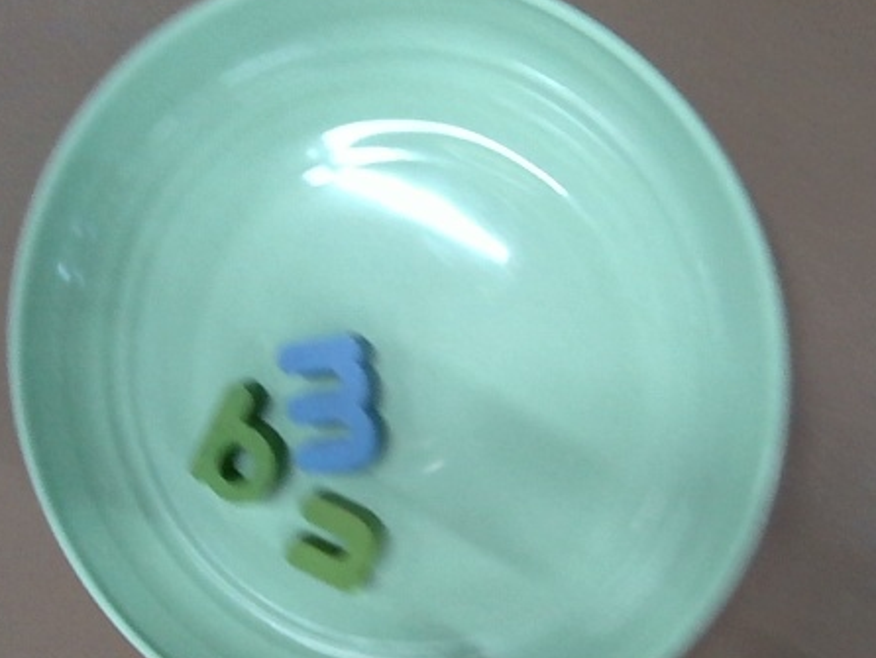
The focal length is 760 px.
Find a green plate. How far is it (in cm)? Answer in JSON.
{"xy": [633, 336], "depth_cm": 19.4}
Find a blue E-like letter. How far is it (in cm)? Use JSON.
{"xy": [334, 407], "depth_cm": 20.8}
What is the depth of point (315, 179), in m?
0.203
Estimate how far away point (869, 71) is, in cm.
17.9
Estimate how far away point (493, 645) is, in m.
0.211
